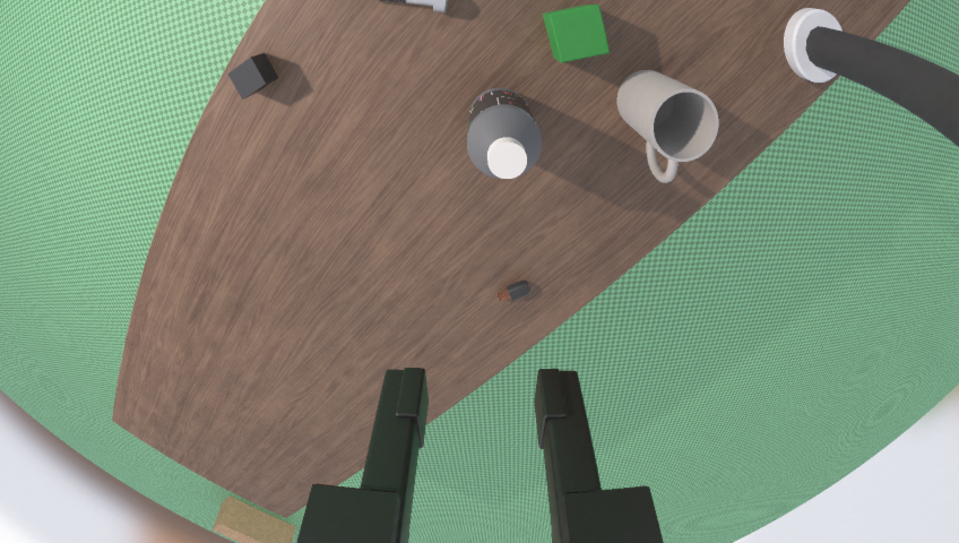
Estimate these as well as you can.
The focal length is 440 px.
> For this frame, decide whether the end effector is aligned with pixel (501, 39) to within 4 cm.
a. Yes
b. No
b
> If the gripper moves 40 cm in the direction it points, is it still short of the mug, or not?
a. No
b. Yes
a
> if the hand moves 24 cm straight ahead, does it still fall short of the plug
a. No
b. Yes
b
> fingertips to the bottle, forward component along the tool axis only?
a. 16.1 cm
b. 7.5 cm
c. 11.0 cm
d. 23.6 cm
d
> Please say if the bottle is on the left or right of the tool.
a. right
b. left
a
